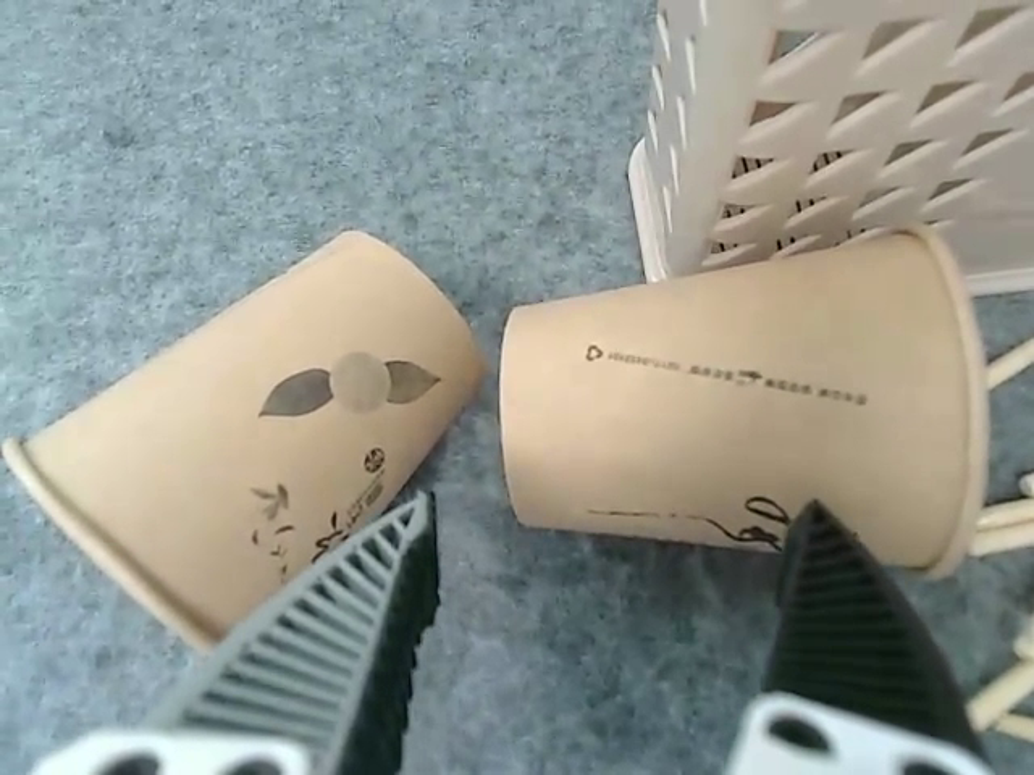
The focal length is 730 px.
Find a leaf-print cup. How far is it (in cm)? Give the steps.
Position in the image: (244, 469)
Edge pixels: (90, 558), (434, 286)
Apparent span = sqrt((434 - 90)^2 + (558 - 286)^2) = 439 px
True span ≈ 8.3 cm
Distance = focal length * true span / apparent span = 730 * 8.3 / 439 = 13.8 cm
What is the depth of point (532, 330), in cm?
14.4
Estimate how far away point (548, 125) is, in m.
0.219
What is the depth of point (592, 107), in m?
0.219
